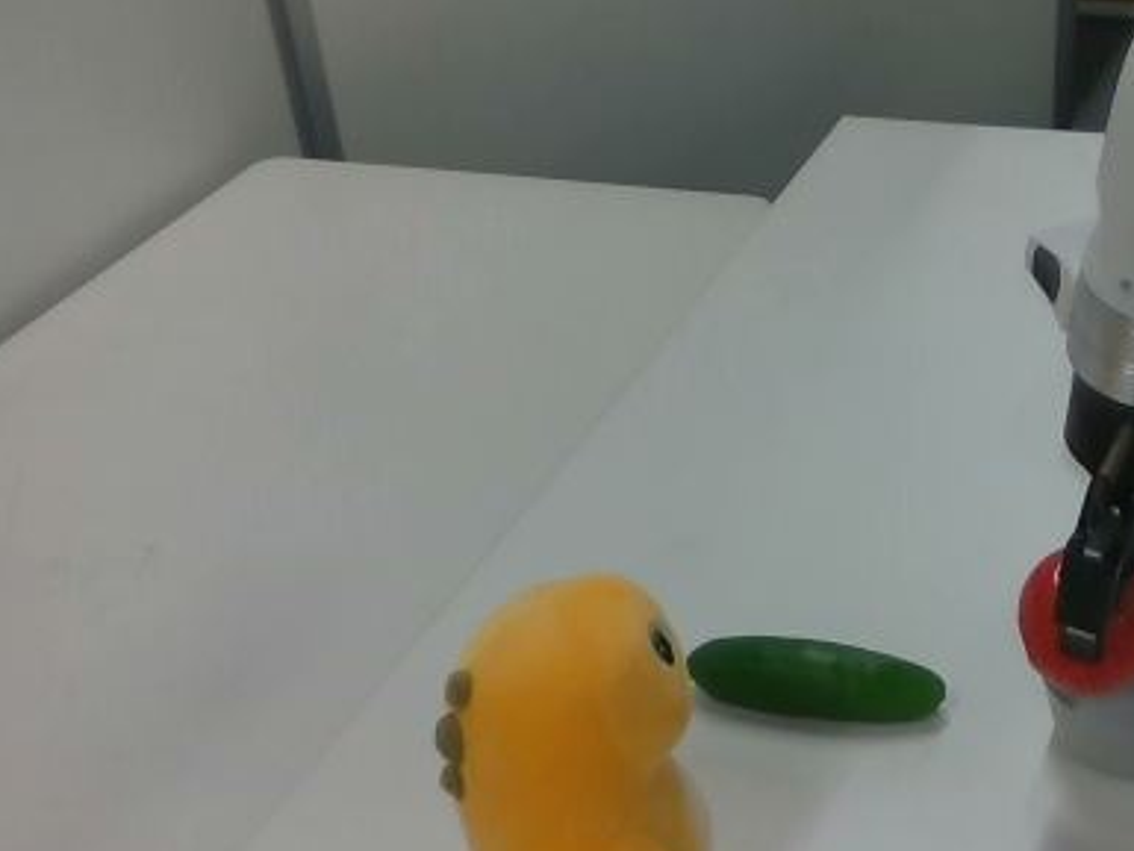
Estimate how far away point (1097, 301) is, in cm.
80.0
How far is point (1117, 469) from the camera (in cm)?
85.5
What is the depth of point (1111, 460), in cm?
85.4
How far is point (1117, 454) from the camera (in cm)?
85.0
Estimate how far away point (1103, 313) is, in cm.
79.9
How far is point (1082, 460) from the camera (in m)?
0.87
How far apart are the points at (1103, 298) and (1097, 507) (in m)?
0.12
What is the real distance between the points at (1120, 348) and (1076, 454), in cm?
8.1
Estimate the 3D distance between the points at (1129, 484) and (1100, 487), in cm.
1.5
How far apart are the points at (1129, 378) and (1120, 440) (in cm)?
4.3
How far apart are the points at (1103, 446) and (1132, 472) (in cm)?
1.9
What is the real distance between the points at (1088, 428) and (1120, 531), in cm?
5.6
